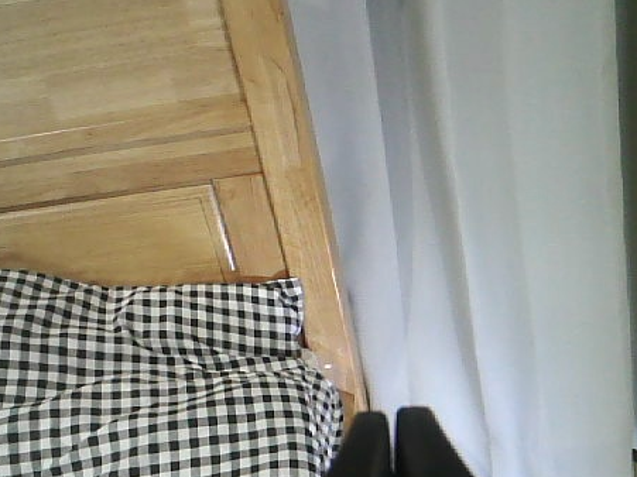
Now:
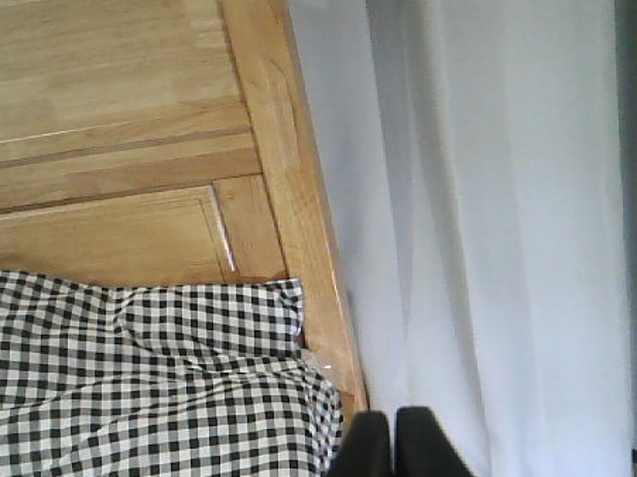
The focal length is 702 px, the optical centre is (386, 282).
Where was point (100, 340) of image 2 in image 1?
[100, 340]
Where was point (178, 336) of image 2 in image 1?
[178, 335]
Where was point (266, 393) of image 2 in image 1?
[266, 392]
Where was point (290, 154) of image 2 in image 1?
[290, 153]
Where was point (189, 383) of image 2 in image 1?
[189, 382]
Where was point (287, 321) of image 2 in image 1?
[287, 320]
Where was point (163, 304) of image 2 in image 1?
[163, 303]
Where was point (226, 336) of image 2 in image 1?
[227, 335]
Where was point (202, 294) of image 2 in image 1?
[202, 293]
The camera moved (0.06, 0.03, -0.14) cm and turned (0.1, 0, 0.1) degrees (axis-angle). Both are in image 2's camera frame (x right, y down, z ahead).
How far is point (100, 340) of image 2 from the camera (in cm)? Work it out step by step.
Match in image 1: (100, 340)
Lens distortion: small
Without the rotation = (100, 340) rotated by (-0.1, 0, -0.1) degrees = (100, 342)
Disparity in y = 342 - 340 = 2 px, too small to triangulate
Estimated depth ~ 85.9 cm
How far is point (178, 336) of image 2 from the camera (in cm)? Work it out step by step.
Match in image 1: (178, 335)
Lens distortion: small
Without the rotation = (178, 335) rotated by (-0.1, 0, -0.1) degrees = (178, 337)
Disparity in y = 337 - 336 = 1 px, too small to triangulate
Estimated depth ~ 88.5 cm
